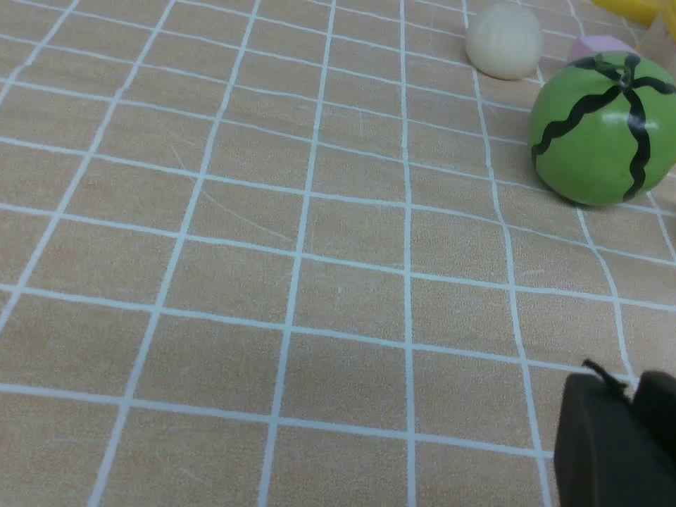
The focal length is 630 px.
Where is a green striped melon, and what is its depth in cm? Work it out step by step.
Position in the image: (607, 128)
Edges: (607, 53), (607, 204)
Size in the image = 204 − 53 = 151 px
Physical size ≈ 7.2 cm
Distance from the camera = focal length × physical size / size in the image = 630 × 7.2 / 151 = 30.0 cm
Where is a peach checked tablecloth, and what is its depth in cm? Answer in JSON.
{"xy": [201, 282], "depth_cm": 24.8}
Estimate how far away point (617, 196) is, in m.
0.312
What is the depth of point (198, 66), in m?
0.346
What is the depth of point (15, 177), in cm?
26.3
